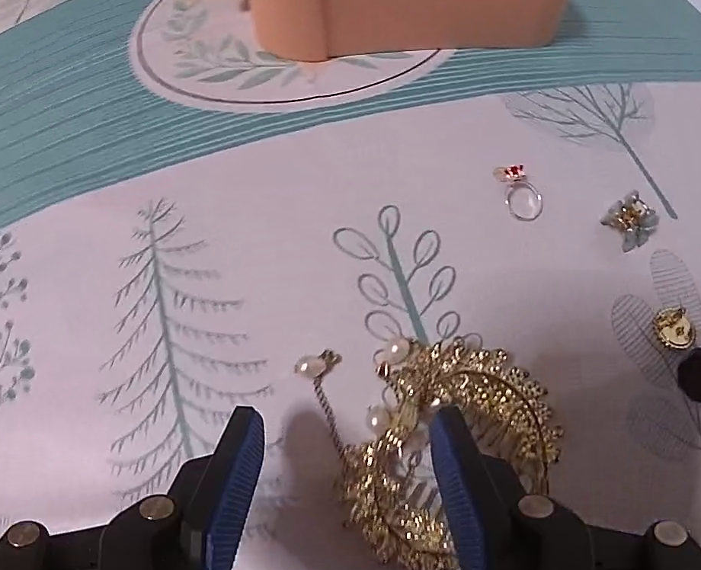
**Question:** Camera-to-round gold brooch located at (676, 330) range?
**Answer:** Close to 14.8 centimetres.

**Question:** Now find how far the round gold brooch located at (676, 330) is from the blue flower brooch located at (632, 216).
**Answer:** Around 5.0 centimetres.

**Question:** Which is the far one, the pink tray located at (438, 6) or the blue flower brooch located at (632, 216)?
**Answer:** Farther: the pink tray

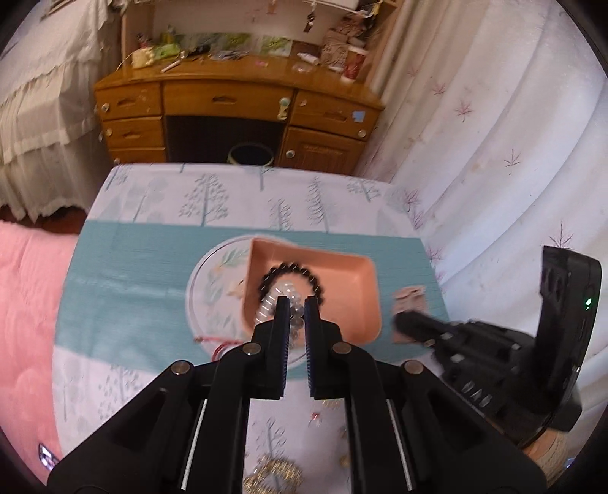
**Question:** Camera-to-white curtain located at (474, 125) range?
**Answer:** Close to 40.7 centimetres.

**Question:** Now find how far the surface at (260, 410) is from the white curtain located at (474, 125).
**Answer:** Around 71.0 centimetres.

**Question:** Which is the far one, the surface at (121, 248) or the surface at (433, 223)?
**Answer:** Farther: the surface at (433, 223)

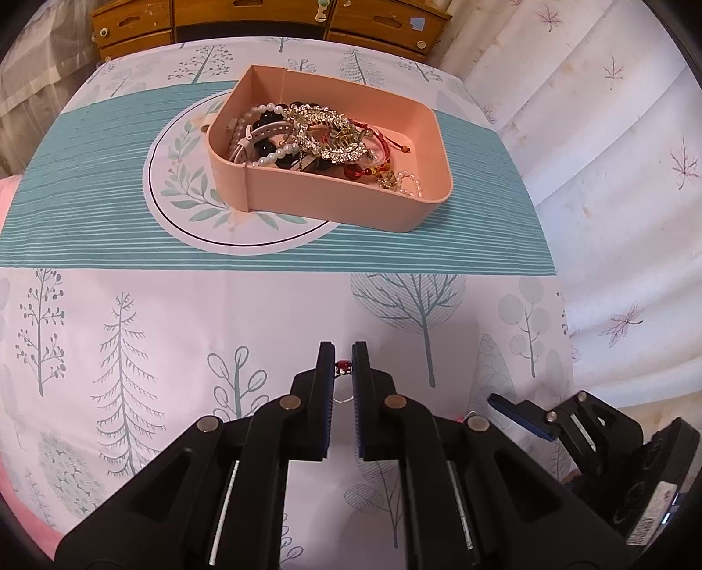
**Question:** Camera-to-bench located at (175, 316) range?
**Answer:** Close to 14.7 centimetres.

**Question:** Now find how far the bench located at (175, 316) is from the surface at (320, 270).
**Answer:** Around 10.3 centimetres.

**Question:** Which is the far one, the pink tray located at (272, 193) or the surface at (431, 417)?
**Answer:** Farther: the pink tray located at (272, 193)

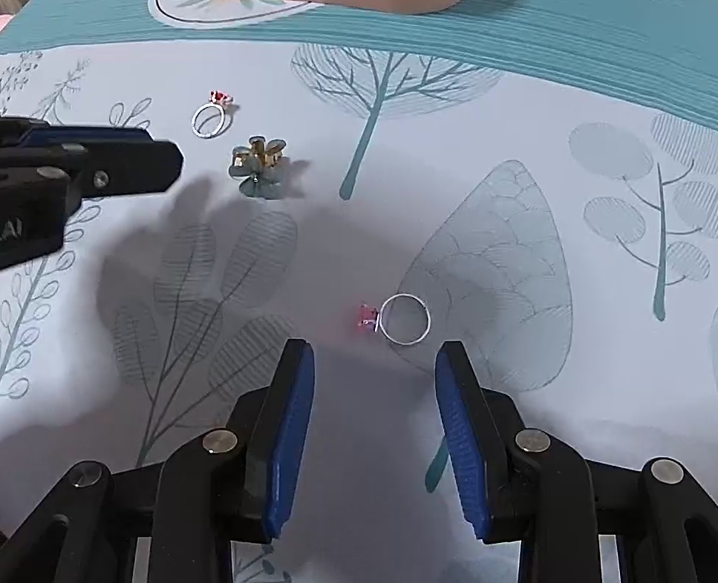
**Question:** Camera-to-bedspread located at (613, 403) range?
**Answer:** Close to 12.7 centimetres.

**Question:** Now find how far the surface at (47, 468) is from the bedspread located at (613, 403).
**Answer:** Around 20.8 centimetres.

